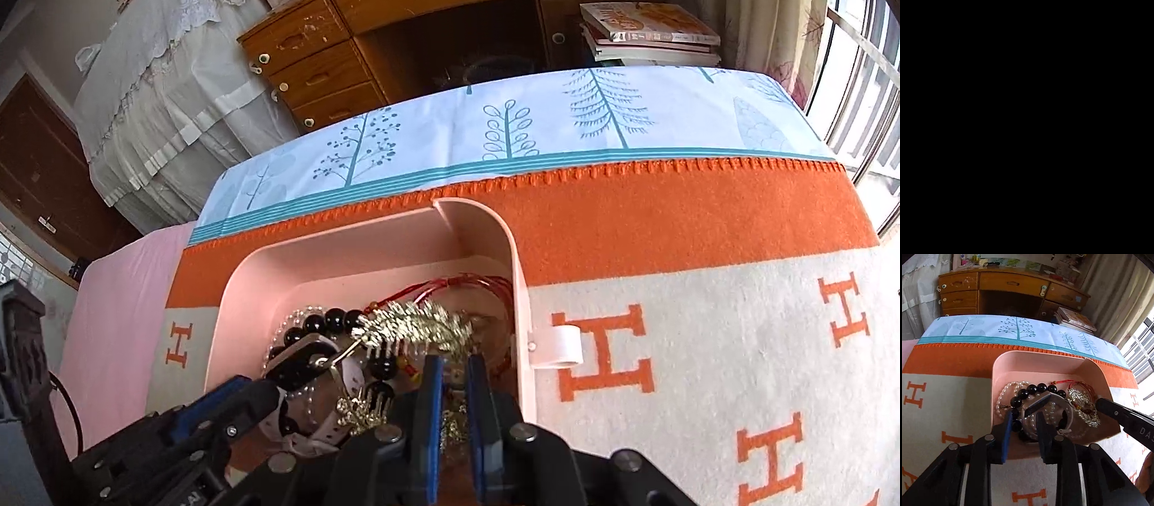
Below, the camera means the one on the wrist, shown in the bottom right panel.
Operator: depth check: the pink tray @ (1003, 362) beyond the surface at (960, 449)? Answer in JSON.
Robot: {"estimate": true}
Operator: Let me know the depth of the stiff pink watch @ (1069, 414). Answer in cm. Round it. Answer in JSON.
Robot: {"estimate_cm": 14}
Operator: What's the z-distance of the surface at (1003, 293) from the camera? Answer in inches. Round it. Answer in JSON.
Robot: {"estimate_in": 28}
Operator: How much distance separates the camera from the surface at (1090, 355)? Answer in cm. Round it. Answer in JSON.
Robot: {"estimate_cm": 27}
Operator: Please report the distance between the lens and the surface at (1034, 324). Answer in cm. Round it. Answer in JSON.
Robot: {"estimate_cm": 28}
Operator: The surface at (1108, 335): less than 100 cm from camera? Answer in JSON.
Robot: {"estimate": true}
